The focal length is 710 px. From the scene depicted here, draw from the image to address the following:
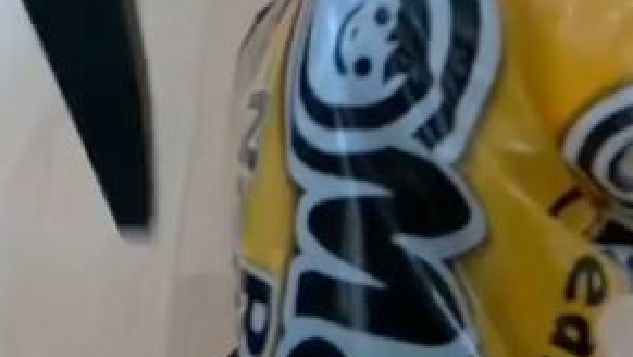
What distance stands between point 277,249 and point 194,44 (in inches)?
7.45

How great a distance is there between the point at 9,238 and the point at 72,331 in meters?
0.041

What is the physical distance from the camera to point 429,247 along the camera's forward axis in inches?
2.37

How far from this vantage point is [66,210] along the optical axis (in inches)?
8.65

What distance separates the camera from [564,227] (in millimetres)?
61

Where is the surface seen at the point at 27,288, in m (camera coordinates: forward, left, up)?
(0.209, 0.087, -0.033)

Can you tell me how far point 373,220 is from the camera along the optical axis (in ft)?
0.200

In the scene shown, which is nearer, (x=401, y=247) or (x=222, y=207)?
(x=401, y=247)

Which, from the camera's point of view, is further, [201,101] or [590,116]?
[201,101]

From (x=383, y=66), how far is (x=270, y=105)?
0.012m

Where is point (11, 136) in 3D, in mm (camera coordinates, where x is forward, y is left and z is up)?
(238, 103, 14)

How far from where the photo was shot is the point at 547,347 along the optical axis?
6.0cm

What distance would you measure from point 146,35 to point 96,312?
0.323ft

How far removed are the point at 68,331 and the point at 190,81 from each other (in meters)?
0.088

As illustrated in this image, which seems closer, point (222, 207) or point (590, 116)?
point (590, 116)

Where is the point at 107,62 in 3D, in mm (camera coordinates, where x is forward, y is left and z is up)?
(79, 23, 13)

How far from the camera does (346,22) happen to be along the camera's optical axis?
63 millimetres

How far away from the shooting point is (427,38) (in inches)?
2.43

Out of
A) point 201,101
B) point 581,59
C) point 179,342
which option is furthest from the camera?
point 201,101

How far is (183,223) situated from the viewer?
21.0 cm

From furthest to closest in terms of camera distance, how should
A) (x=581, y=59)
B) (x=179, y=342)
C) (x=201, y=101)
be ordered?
(x=201, y=101)
(x=179, y=342)
(x=581, y=59)

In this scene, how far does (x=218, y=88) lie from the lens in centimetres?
23.1

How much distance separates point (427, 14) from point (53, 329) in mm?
174
